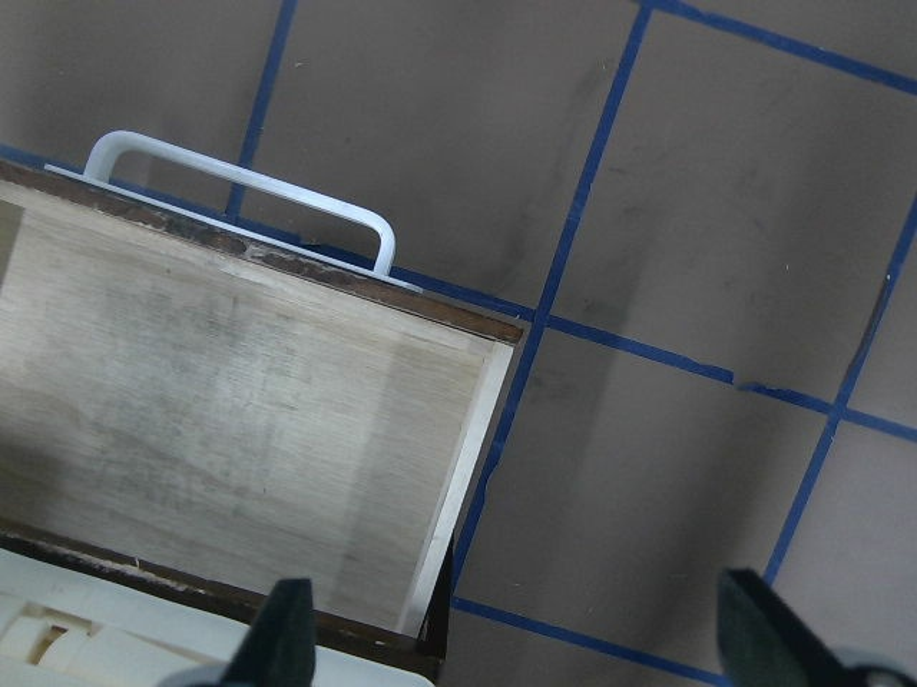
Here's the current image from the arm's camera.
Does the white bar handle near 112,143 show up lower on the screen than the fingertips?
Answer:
No.
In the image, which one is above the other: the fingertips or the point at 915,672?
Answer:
The fingertips.
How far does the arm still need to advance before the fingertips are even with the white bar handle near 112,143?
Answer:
Approx. 20.3 centimeters.
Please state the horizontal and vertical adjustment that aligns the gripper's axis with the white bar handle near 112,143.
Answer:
Left 19.7 centimeters; up 14.6 centimeters.
